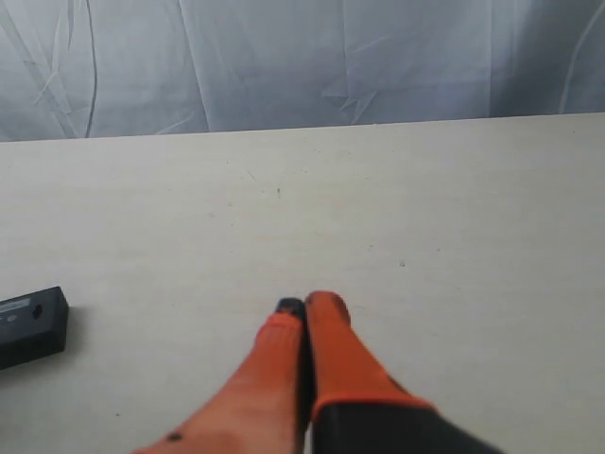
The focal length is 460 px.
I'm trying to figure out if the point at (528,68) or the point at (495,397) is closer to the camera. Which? The point at (495,397)
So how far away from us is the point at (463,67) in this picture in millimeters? 691 millimeters
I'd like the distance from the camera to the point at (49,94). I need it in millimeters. 790 millimeters
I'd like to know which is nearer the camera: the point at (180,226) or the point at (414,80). The point at (180,226)
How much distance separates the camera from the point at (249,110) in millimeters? 767 millimeters
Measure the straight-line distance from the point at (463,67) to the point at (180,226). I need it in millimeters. 477 millimeters
